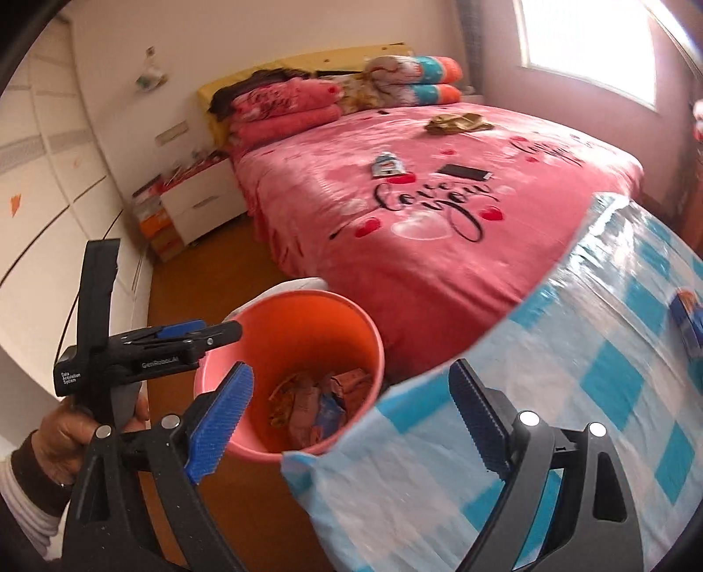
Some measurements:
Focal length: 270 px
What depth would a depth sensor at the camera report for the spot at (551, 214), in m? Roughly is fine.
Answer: Roughly 0.42 m
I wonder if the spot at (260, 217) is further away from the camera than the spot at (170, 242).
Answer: No
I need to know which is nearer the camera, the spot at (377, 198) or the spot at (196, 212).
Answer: The spot at (377, 198)
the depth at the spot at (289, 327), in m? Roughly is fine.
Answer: Roughly 0.37 m
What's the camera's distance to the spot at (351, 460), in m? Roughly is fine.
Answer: Roughly 0.13 m
